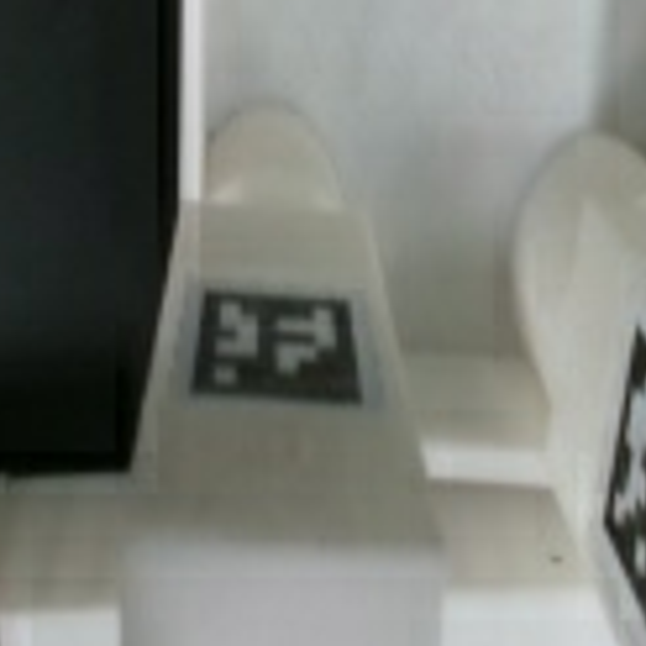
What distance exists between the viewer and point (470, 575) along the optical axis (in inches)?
6.63

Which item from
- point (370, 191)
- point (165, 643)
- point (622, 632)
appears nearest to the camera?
point (165, 643)

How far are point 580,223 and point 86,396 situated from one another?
0.10m

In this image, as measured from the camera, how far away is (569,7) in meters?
0.17

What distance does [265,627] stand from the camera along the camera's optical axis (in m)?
0.08

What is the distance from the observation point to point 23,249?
0.17 m

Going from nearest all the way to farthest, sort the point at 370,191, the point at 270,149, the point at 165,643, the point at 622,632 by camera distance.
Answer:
the point at 165,643
the point at 622,632
the point at 270,149
the point at 370,191

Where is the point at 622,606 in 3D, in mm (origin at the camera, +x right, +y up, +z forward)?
(46, -24, 131)

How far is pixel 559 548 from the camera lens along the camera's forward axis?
0.572 feet

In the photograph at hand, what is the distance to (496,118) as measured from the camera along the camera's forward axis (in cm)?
17.6

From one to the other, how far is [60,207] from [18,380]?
0.079ft

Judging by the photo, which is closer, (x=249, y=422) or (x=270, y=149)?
(x=249, y=422)

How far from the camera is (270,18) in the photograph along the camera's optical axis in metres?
0.17

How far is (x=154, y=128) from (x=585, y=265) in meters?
0.09

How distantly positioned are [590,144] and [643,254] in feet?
0.13

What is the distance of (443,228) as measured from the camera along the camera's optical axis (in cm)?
17.9

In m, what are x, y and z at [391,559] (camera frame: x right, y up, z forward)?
(0.006, -0.012, 0.078)

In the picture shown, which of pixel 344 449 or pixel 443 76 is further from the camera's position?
pixel 443 76

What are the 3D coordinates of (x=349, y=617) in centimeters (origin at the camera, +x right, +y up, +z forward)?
(0.2, -1.5, 7.8)

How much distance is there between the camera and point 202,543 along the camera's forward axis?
76mm

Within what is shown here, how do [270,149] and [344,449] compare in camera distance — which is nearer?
[344,449]

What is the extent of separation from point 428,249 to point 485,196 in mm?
14

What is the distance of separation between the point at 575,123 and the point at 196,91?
8.4 centimetres
